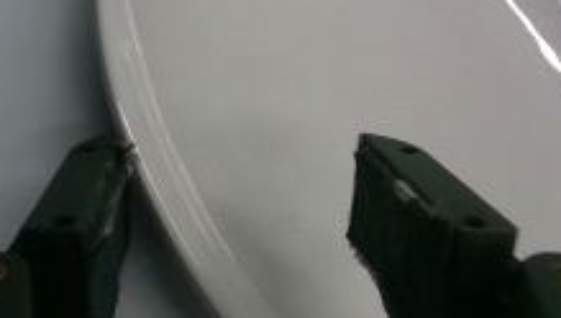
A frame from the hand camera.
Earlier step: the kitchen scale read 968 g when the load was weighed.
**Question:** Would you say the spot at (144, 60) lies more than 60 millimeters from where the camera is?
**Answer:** Yes.

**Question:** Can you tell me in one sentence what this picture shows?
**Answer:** A close-up of a smooth, pale object with a curved rim, which looks like a white plate, with two black gripper fingers in front of it.

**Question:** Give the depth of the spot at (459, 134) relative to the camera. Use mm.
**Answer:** 190 millimeters.

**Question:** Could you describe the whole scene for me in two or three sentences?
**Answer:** A shiny, pale plate-like object fills most of the view, with its curved rim running down the left side. Two black gripper fingers reach in from the bottom, one on the left near the rim and one on the right over the pale surface. Beyond the rim is a plain greyish area, and a bright streak shows in the top right corner.

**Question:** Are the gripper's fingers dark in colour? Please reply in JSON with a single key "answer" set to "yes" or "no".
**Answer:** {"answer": "yes"}

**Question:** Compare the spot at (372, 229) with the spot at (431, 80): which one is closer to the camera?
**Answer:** The spot at (372, 229).

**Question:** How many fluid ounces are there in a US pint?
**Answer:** There are 16 US fluid ounces in a US pint.

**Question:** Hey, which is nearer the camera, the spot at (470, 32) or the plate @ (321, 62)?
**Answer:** The plate @ (321, 62).

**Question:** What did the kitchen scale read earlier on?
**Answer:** 968 g

